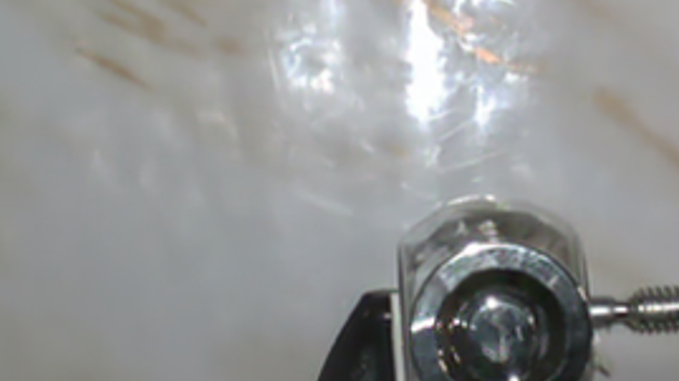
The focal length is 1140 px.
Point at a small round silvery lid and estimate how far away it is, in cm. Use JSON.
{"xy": [501, 326], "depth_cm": 33.4}
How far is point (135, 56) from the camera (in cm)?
40.8
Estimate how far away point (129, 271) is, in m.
0.409
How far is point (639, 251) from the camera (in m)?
0.407
